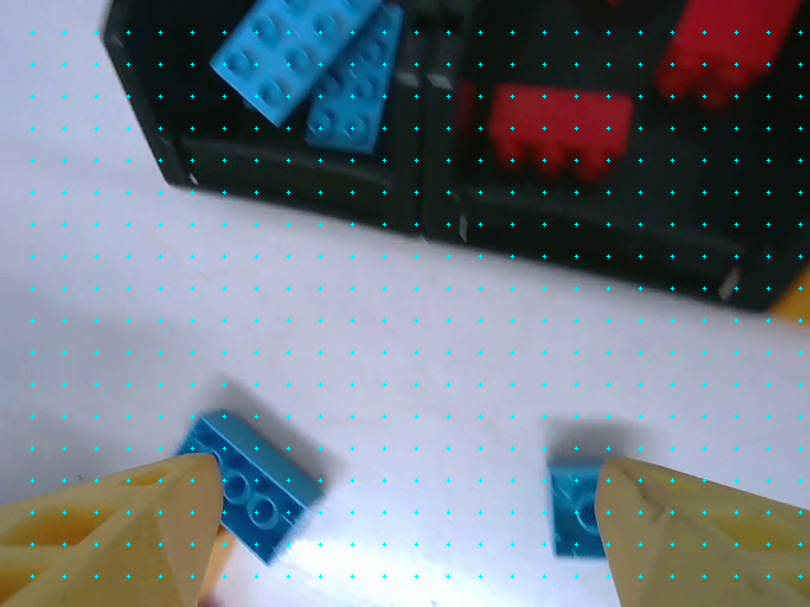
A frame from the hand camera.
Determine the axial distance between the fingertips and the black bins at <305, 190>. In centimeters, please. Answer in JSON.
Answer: {"answer_cm": 12.9}
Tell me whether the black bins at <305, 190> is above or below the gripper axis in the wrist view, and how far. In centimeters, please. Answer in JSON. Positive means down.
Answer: {"down_cm": -2.3}
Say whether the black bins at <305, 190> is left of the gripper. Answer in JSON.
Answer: {"answer": true}
